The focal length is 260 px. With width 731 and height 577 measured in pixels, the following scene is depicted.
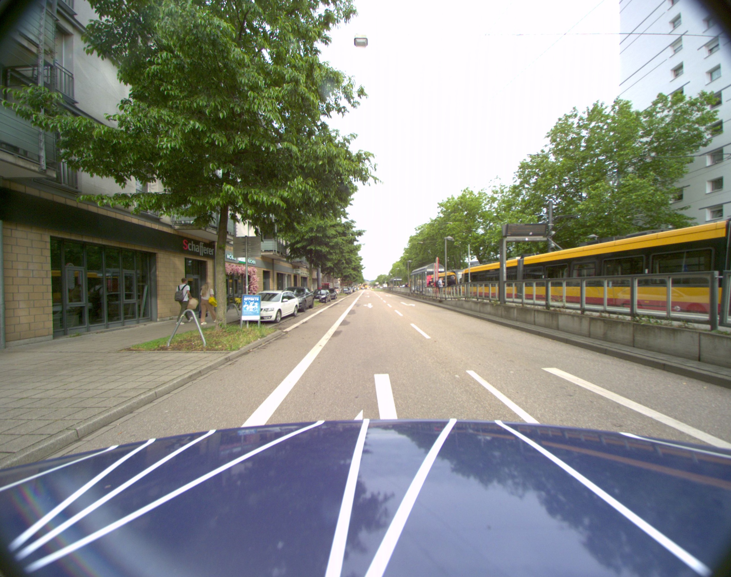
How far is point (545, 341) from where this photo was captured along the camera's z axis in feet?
22.7

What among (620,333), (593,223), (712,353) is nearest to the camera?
(712,353)

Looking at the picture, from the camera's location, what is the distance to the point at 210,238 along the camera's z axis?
44.0ft

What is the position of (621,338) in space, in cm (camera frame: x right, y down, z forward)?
(527, 98, 532)

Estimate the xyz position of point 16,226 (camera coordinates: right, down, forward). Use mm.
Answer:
(-8898, -1658, 6510)

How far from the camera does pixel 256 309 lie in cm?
912

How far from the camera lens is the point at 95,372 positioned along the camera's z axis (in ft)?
16.4

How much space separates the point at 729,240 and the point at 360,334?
12037mm

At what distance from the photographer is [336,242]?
68.6 ft

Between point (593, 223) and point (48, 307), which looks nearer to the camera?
point (48, 307)

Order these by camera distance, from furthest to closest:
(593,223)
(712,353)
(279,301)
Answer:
1. (593,223)
2. (279,301)
3. (712,353)

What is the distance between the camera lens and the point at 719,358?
383cm

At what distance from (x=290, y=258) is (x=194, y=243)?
12.3m

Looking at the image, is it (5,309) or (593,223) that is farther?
(593,223)

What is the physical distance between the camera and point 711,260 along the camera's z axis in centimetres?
825

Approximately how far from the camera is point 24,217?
261 inches

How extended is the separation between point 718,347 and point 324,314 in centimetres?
1466

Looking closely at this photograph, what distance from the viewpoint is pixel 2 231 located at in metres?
6.32

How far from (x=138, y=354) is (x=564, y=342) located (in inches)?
414

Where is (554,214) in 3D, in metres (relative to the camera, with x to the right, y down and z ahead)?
(23.26, -9.52, 31.90)

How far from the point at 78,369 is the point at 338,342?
18.8ft

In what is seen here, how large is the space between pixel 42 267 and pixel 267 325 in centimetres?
678

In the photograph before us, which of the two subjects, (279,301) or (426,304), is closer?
(279,301)
